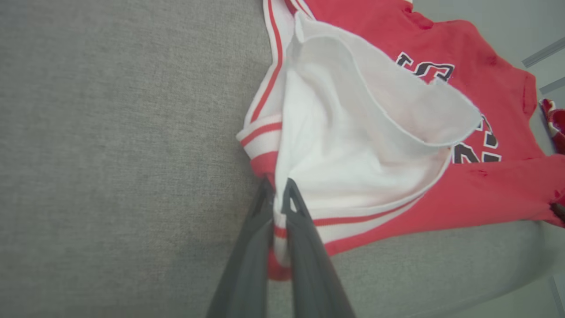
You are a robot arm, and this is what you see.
The distance separating the surface at (67, 50) and the surface at (419, 229) is roughly 10.2 inches.
The distance separating the surface at (280, 39) and the surface at (289, 17) is roughly 1.2 inches.
The distance separating the surface at (406, 269) and the surface at (103, 244) is roughly 7.7 inches.
From the viewpoint of this photo, the surface at (289, 17) is 6.9 inches away.
The surface at (406, 269) lies at roughly 6.4 inches from the camera.
